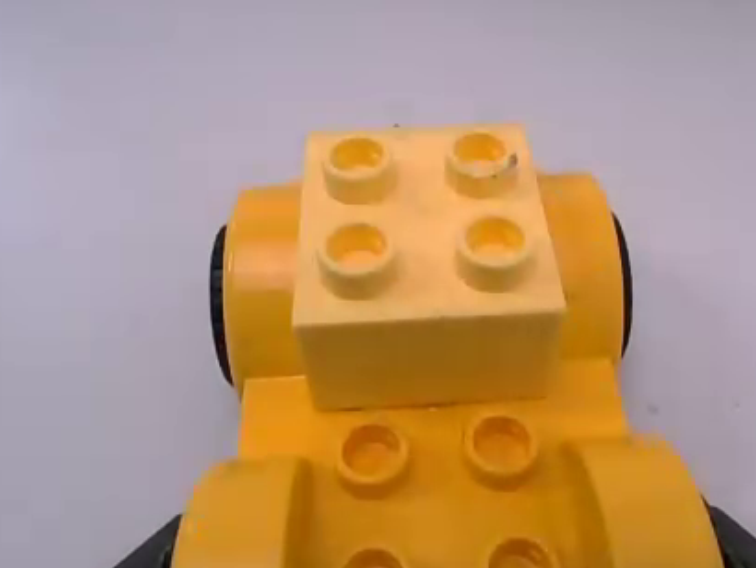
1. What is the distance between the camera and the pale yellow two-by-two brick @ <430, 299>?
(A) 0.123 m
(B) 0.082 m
(B)
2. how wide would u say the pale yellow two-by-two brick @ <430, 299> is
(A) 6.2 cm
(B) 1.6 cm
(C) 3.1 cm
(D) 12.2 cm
(C)
